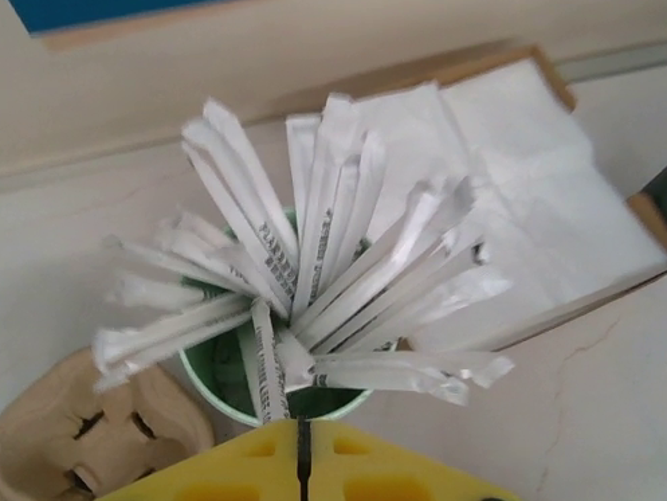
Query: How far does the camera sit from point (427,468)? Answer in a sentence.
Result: In this image, the depth of point (427,468) is roughly 73mm.
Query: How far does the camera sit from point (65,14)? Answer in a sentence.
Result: In this image, the depth of point (65,14) is roughly 309mm.
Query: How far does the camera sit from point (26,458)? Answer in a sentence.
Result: In this image, the depth of point (26,458) is roughly 272mm.
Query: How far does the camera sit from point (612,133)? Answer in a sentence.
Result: In this image, the depth of point (612,133) is roughly 485mm.
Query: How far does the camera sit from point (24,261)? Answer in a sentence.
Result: In this image, the depth of point (24,261) is roughly 394mm.
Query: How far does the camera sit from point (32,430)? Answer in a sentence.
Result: In this image, the depth of point (32,430) is roughly 271mm.
